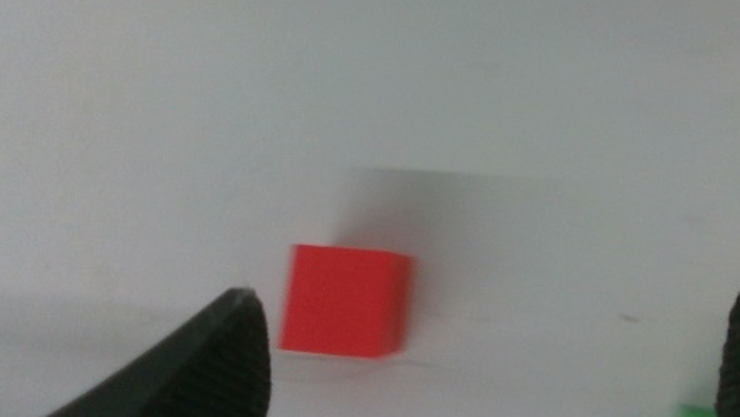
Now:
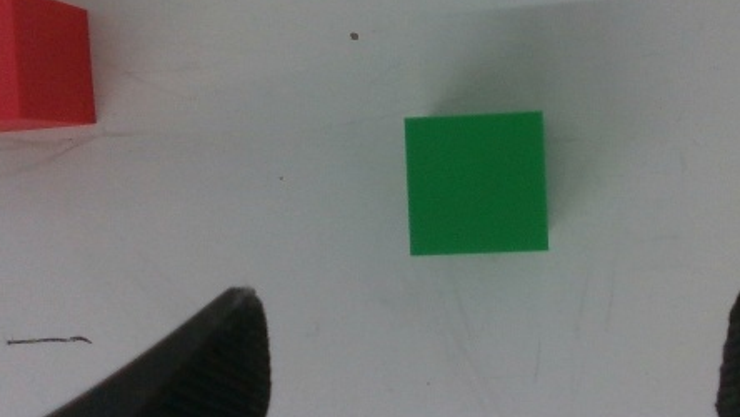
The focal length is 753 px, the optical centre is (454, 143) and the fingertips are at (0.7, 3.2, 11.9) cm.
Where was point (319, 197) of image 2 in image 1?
out of view
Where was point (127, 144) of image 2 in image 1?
[424, 374]
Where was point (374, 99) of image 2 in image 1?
[641, 374]
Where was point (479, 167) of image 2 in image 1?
out of view
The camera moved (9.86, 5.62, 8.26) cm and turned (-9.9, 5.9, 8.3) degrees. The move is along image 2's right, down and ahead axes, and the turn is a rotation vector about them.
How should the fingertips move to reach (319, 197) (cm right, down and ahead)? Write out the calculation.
In image 1: out of view, so can't triangulate
Depth ≈ 32.3 cm
Right of the camera = (x - centre x) × depth / focal length = (319 - 454) × 32.3 / 753 = -5.8 cm
Down from the camera = (y - centre y) × depth / focal length = (197 - 143) × 32.3 / 753 = 2.3 cm
From the fingertips = (right, down, depth) - fingertips = (-5.8, 2.3, 32.3) - (0.7, 3.2, 11.9) = (-6.5, -0.9, 20.4) cm
Between the fingers? no
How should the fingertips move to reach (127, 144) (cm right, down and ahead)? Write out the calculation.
In image 1: (424, 374)
Lens distortion: small
Corrected for the turn = (424, 374) rotated by (9.9, -5.9, -8.3) degrees = (372, 246)
Parallax in x = 372 - 127 = 245 px
Pixels from centre = 372 - 454 = -82 px
Depth = (focal length × move right - pixels from centre × move ahead) / parallax = (753 × 9.86 - (-82) × 8.26) / 245 = (7424.58 - (-677.32)) / 245 = 8101.9 / 245 = 33.1 cm
Right of the camera = (x - centre x) × depth / focal length = (127 - 454) × 33.1 / 753 = -14.4 cm
Down from the camera = (y - centre y) × depth / focal length = (144 - 143) × 33.1 / 753 = 0.0 cm
From the fingertips = (right, down, depth) - fingertips = (-14.4, 0.0, 33.1) - (0.7, 3.2, 11.9) = (-15.1, -3.2, 21.2) cm
Between the fingers? no
